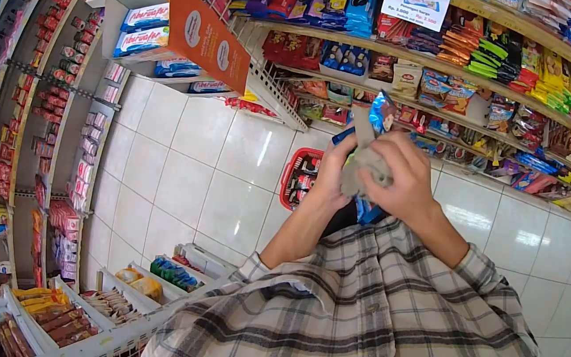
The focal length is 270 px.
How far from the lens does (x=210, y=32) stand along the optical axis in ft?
1.275

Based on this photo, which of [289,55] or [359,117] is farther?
[289,55]

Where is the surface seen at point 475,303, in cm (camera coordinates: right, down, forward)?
(21.6, 15.5, 23.8)

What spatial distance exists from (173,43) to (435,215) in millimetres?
421

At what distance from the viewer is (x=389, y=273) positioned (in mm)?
302

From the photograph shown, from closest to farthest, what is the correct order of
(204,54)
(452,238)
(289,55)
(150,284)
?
(452,238) < (204,54) < (289,55) < (150,284)

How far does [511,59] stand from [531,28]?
12.4 centimetres

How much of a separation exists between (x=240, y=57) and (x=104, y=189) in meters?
1.583

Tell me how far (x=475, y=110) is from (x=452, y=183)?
595 mm

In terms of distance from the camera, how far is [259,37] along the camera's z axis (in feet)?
2.243

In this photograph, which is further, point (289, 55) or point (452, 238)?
point (289, 55)

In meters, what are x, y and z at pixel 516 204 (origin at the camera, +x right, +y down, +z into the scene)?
(1.155, 0.159, 1.004)

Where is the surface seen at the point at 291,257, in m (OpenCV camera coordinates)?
(0.007, 0.115, 0.384)

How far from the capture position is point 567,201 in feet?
2.351

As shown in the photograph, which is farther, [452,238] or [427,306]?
[452,238]

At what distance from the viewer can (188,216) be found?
147.0 cm

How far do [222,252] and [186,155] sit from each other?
0.588m

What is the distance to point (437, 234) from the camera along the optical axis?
316 mm

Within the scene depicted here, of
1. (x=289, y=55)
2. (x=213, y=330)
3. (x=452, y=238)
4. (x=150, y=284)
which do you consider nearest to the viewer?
(x=213, y=330)

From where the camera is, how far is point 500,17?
0.246m

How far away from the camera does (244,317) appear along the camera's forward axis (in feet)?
0.804

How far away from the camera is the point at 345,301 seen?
0.935ft

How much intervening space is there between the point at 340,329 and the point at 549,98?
1.932 ft
